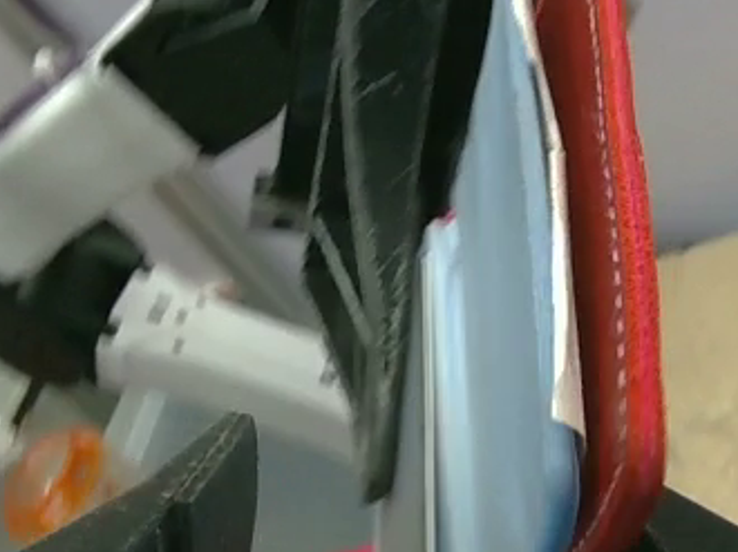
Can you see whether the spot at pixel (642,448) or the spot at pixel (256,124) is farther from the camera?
The spot at pixel (256,124)

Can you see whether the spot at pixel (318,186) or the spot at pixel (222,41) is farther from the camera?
The spot at pixel (222,41)

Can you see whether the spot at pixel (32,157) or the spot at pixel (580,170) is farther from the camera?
The spot at pixel (32,157)

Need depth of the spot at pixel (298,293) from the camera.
Approximately 875 millimetres

